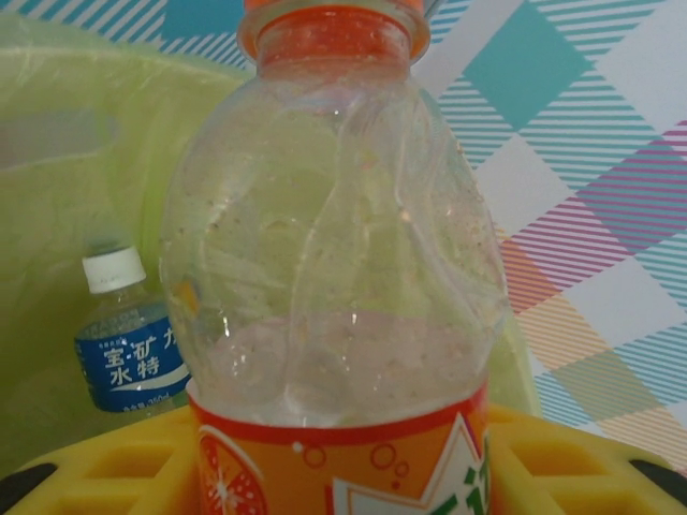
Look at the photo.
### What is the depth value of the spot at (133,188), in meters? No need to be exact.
0.22 m.

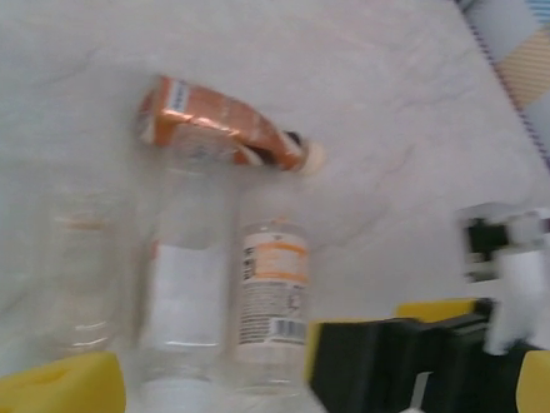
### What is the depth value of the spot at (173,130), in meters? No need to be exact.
0.38 m.

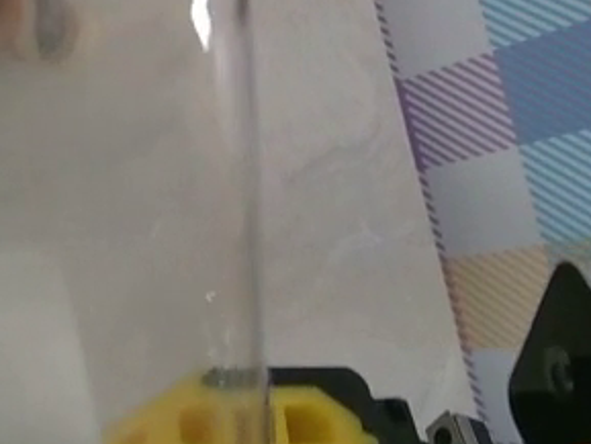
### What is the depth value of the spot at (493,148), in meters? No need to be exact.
0.76 m.

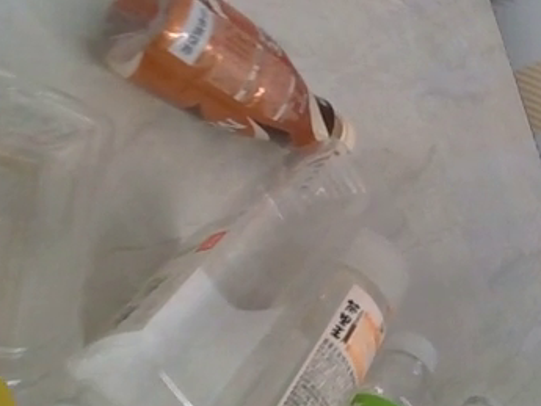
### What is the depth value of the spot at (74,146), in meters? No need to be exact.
0.29 m.

